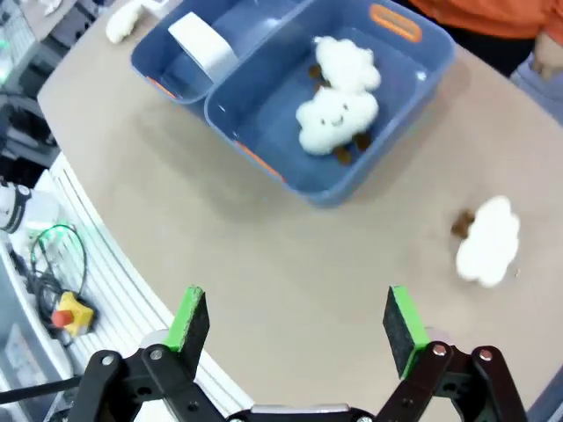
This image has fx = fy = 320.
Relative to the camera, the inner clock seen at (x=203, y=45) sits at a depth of 39.4 centimetres.
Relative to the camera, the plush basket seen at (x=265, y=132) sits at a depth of 43.0 centimetres.
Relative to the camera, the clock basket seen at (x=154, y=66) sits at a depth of 47.3 centimetres.
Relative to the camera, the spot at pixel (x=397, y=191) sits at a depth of 38.3 centimetres.
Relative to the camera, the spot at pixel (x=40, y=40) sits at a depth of 96.4 centimetres.
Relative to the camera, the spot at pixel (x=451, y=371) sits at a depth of 8.6 centimetres.
